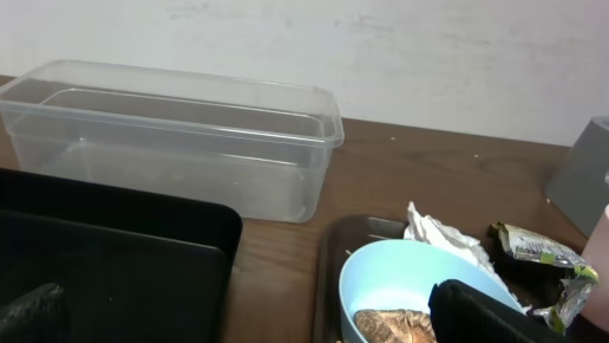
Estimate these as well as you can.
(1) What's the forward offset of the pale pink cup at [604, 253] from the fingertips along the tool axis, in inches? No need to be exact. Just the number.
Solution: 6
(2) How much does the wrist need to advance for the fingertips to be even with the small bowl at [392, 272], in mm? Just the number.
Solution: 159
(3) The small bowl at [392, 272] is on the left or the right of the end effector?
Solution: right
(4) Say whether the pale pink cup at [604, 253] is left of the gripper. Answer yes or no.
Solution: No.
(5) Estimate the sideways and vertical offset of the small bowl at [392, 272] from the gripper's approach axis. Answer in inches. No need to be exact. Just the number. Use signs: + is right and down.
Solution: 4, 5
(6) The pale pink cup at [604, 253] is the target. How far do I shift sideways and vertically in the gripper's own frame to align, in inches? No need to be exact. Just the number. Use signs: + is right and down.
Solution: 10, 4
